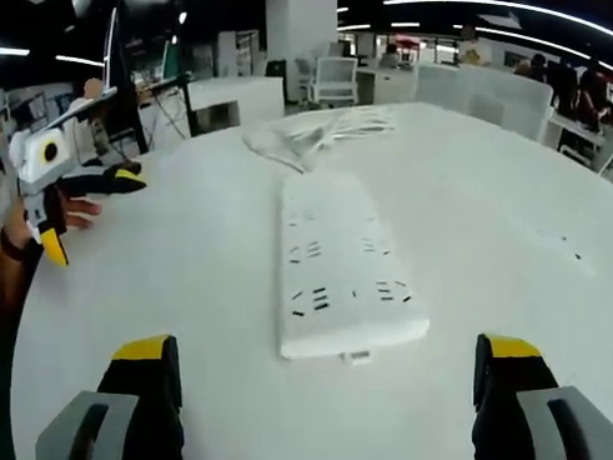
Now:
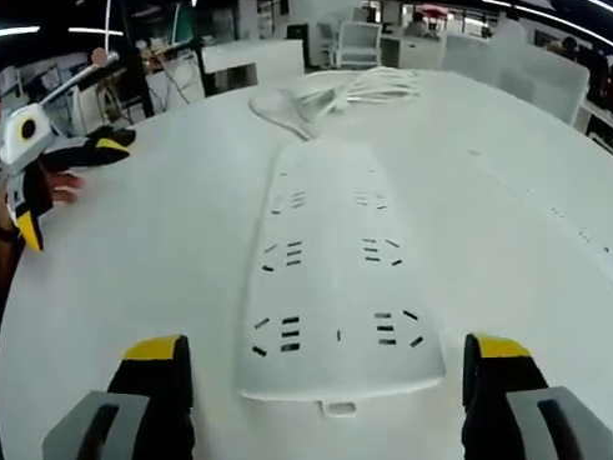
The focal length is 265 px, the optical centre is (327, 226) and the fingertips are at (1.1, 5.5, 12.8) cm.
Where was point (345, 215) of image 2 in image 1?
[343, 234]
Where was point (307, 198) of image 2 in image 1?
[314, 216]
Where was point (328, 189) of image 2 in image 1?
[330, 209]
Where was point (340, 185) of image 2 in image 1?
[338, 206]
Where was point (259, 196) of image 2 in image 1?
[269, 219]
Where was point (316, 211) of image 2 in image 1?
[320, 232]
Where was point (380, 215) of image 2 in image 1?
[371, 234]
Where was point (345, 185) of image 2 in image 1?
[339, 209]
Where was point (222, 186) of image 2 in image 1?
[236, 213]
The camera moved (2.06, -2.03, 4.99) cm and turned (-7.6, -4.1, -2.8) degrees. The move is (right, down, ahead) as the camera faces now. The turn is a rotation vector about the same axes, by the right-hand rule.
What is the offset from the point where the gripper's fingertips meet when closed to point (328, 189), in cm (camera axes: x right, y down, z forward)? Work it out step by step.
Same point in image 1: (330, 209)
Lens distortion: small
With the camera's turn undone = (330, 209) rotated by (7.6, 4.1, 2.8) degrees = (351, 174)
Shift in x = 351 - 328 = 23 px
Pixels from centre = 351 - 327 = 24 px
Depth = (focal length · move right - pixels from centre · move ahead) / shift = (265 · 2.06 - 24 · 4.99) / 23 = (545.9 - 119.76) / 23 = 426.14 / 23 = 18.5 cm
Right of the camera = (x - centre x) · depth / focal length = (328 - 327) · 18.5 / 265 = 0.1 cm
Down from the camera = (y - centre y) · depth / focal length = (189 - 226) · 18.5 / 265 = -2.6 cm
Offset = (right, down, depth) - fingertips = (0.1, -2.6, 18.5) - (1.1, 5.5, 12.8) = (-1.0, -8.1, 5.7) cm
If I closed now, would that point be between the fingertips? no
